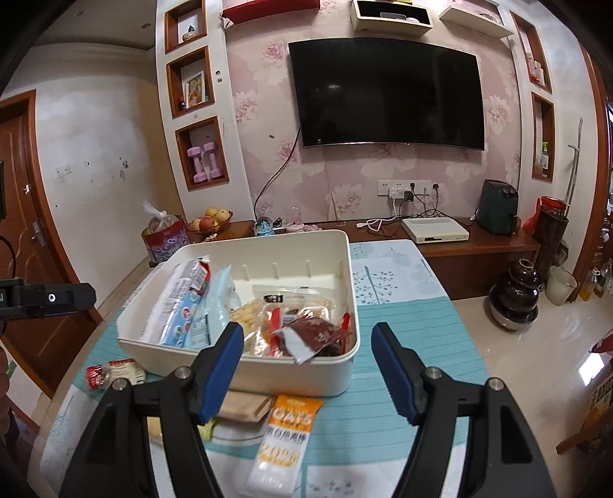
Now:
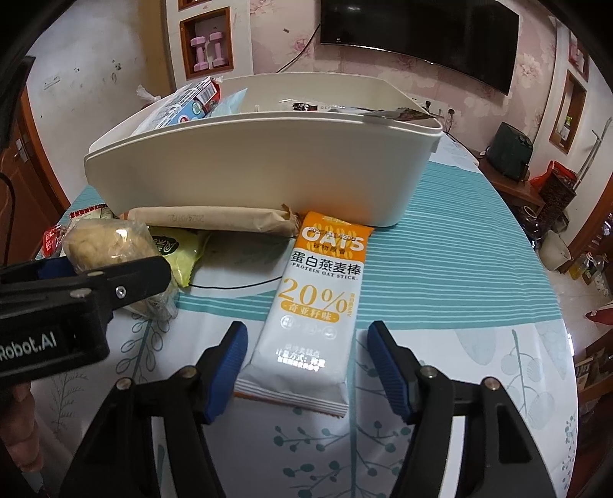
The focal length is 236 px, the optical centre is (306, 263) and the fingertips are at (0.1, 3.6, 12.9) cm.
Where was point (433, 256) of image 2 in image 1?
[365, 413]
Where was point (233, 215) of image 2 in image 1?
[227, 413]
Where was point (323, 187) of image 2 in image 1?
[283, 385]
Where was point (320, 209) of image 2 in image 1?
[286, 391]
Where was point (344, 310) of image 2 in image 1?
[294, 460]
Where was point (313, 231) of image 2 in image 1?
[280, 412]
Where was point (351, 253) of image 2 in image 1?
[302, 426]
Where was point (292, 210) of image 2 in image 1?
[268, 394]
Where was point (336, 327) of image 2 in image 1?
[289, 469]
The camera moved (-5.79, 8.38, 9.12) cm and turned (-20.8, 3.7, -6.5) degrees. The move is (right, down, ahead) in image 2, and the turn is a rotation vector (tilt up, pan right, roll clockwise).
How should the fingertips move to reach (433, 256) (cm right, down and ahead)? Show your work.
Same point in image 1: (365, 413)
Lens distortion: large, but it has little effect on this depth
Corrected for the turn = (365, 413) rotated by (20.8, -3.7, 6.5) degrees = (332, 315)
Disparity in x = 332 - 433 = -101 px
Pixels from centre = 332 - 306 = 26 px
Depth = (focal length * move right - pixels from centre * move ahead) / disparity = (236 * (-5.79) - 26 * 9.12) / (-101) = (-1366.44 - 237.12) / (-101) = -1603.56 / (-101) = 15.9 cm
Right of the camera ~ 9.6 cm
Down from the camera ~ -0.6 cm
From the fingertips = (right, down, depth) - fingertips = (9.6, -0.6, 15.9) - (0.1, 3.6, 12.9) = (9.5, -4.2, 3.0) cm
If I closed now, would that point be between the fingertips? no
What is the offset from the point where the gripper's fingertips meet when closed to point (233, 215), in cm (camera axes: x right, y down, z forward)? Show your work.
Same point in image 1: (227, 413)
Lens distortion: too large to triangulate
Depth ~ 11.8 cm
Right of the camera ~ -3.9 cm
Down from the camera ~ -2.5 cm
From the fingertips = (right, down, depth) - fingertips = (-3.9, -2.5, 11.8) - (0.1, 3.6, 12.9) = (-4.0, -6.1, -1.1) cm
If I closed now, would that point be between the fingertips? no
